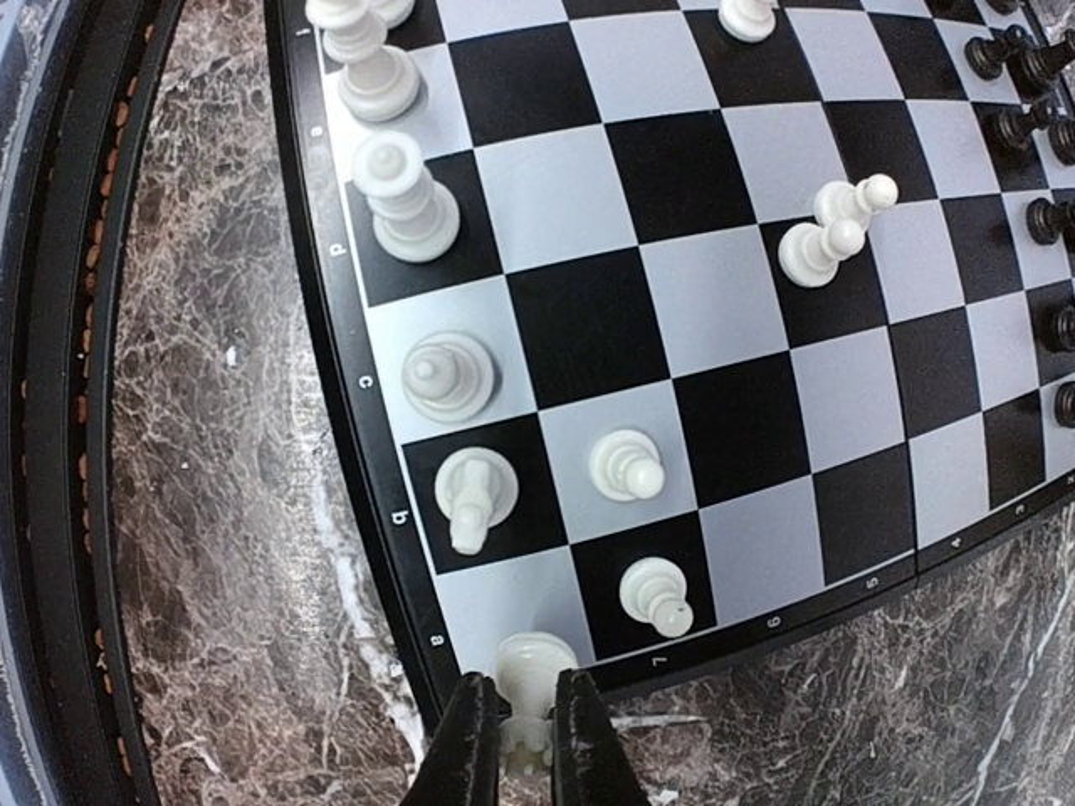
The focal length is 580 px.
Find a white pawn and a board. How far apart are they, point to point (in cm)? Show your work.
White pawn: at (476, 487), depth: about 11.5 cm
Board: at (852, 432), depth: about 13.1 cm
Difference across the image: about 9.4 cm
Depth difference = 13.1 - 11.5 = 1.6 cm
Straight-line distance = sqrt(difference across the image^2 + depth difference^2) = sqrt(9.4^2 + 1.6^2) = 9.5 cm
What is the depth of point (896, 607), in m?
0.150
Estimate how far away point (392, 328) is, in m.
0.126
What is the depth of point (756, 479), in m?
0.130
